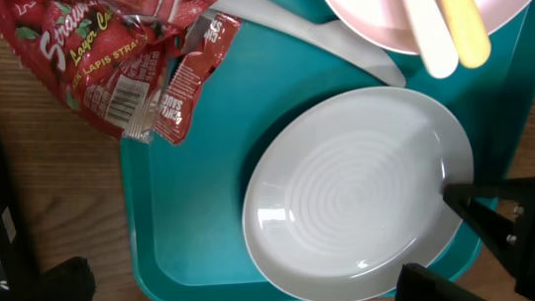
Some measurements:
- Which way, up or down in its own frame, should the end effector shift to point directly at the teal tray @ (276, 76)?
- Up
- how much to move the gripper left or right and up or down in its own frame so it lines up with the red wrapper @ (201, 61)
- 2.7 cm to the left and 3.9 cm up
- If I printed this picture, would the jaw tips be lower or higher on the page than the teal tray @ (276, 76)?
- Lower
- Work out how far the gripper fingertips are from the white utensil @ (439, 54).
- Roughly 18.9 cm
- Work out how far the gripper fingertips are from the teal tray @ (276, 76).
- Roughly 15.8 cm
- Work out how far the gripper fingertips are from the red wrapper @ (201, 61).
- Roughly 14.5 cm
